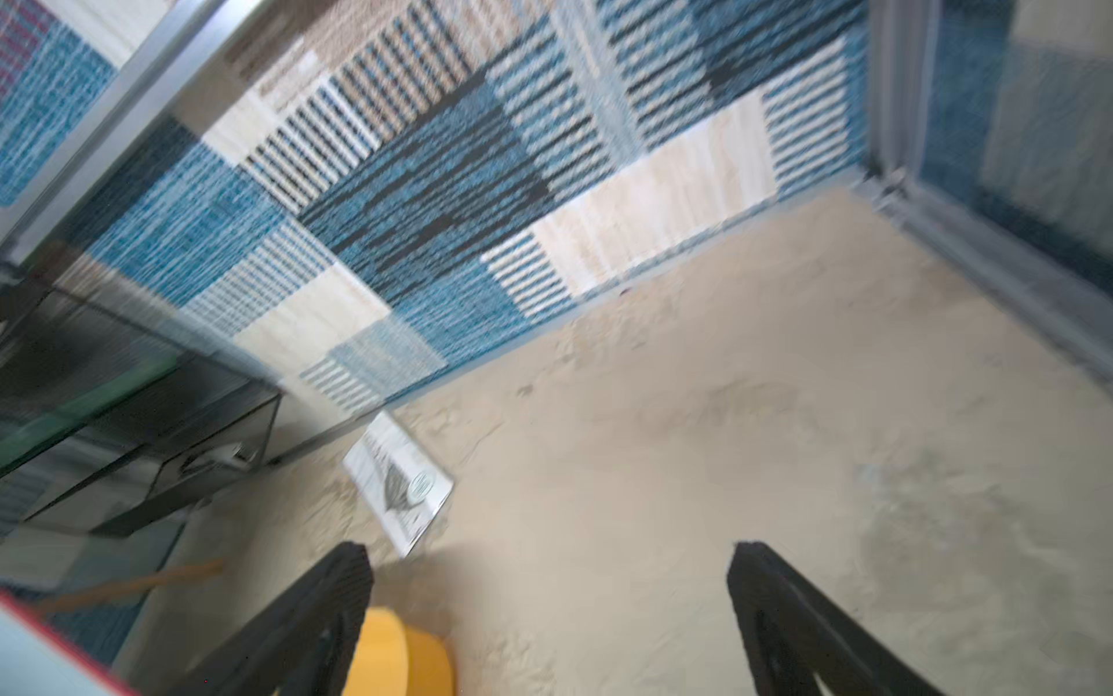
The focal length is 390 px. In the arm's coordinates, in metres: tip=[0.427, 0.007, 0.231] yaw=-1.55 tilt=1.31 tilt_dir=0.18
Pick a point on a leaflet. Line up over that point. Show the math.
Leaflet: at (401, 483)
Going straight down, the gripper lands at: (737, 693)
Error right in the picture: about -0.318 m
Error up in the picture: about 0.192 m
Picture right, in the arm's axes = (cos(yaw), sin(yaw)) = (cos(-1.55), sin(-1.55)) = (0.021, -1.000)
Picture up, in the arm's axes = (-sin(yaw), cos(yaw)) = (1.000, 0.021)
Move = error right * picture right + error up * picture up = -0.318 * (0.021, -1.000) + 0.192 * (1.000, 0.021) = (0.185, 0.322) m
Target = tip + move = (0.427, 0.007) + (0.185, 0.322) = (0.612, 0.329) m
Length of the move = sqrt(0.185^2 + 0.322^2) = 0.371 m
Lined up to begin with (within 0.02 m)? 0.371 >= 0.02, so no
